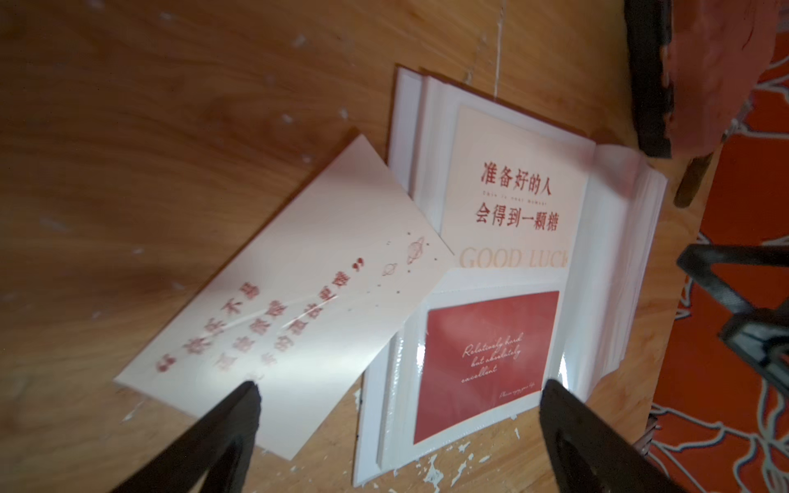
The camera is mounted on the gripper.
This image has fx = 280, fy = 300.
the red card near (489, 339)/the white card near (302, 309) closer to jaws: white card
